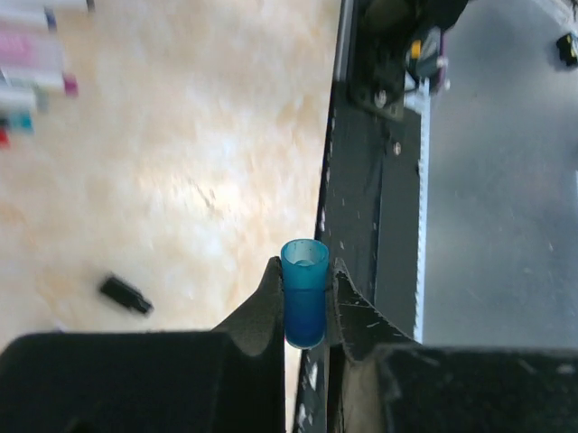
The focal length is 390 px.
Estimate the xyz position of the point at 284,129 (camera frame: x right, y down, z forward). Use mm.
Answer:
(-4, -76, 340)

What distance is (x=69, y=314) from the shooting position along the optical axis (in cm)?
23.9

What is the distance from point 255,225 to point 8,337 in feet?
0.549

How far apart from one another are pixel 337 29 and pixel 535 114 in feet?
1.194

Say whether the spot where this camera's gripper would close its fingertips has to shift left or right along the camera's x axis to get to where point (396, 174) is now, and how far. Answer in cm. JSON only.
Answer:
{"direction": "right", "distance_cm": 10.2}

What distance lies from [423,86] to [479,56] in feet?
0.466

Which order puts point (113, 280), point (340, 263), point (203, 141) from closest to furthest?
point (113, 280)
point (203, 141)
point (340, 263)

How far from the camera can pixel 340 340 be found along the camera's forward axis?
0.249ft

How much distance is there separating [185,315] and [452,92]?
40.3 cm

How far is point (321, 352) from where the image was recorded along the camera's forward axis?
0.318m

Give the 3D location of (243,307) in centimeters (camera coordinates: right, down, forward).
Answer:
(-1.1, 2.3, 9.8)

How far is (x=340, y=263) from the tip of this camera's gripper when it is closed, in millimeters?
191

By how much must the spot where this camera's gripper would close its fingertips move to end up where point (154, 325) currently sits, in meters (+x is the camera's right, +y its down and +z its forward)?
(-0.096, 0.052, 0.112)

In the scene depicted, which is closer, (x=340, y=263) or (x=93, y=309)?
(x=93, y=309)

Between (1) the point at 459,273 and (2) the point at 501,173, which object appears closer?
(1) the point at 459,273

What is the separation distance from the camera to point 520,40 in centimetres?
58.4

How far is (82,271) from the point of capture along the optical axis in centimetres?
24.7

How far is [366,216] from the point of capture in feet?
1.198

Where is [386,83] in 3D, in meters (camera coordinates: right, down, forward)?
(0.101, -0.138, 0.398)

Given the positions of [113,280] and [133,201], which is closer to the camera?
[113,280]

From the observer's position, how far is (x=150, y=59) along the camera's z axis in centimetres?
29.2

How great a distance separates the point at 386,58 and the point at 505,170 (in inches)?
9.11

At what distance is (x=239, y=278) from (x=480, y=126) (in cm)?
37.7

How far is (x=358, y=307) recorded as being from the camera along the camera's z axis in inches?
3.77

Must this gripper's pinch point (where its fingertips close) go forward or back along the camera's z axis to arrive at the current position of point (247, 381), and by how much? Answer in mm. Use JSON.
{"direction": "back", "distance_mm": 102}

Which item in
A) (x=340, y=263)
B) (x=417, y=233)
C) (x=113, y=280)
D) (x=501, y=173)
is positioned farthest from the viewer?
(x=501, y=173)

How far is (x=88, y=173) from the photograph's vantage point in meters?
0.258
